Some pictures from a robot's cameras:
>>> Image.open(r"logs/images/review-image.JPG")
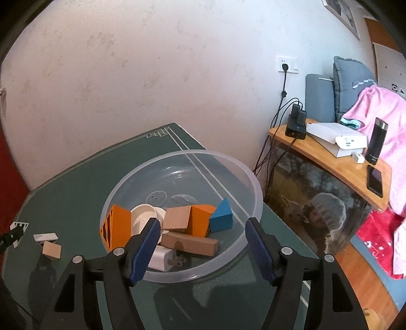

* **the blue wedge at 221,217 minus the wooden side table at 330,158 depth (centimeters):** -25.8
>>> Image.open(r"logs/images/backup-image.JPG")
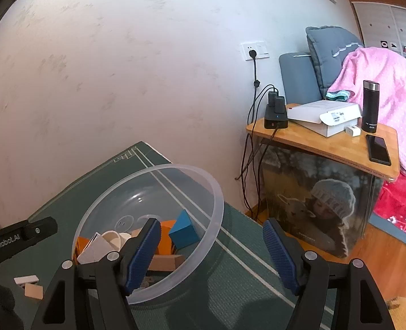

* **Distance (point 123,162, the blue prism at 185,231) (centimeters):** 36.0
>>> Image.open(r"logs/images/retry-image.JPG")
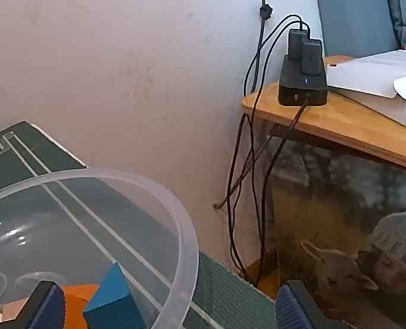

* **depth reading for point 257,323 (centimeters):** 17.5
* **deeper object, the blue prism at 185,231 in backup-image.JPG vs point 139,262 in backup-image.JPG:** blue prism at 185,231 in backup-image.JPG
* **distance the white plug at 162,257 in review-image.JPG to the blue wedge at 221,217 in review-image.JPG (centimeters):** 7.6
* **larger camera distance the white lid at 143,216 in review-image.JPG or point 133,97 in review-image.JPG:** point 133,97 in review-image.JPG
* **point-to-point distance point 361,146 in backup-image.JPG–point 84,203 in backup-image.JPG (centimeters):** 78.4
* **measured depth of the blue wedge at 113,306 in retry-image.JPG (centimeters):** 16.6
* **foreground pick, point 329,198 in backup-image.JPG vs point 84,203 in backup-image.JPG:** point 84,203 in backup-image.JPG
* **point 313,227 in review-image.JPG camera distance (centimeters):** 59.4
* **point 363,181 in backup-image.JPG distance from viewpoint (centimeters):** 38.2
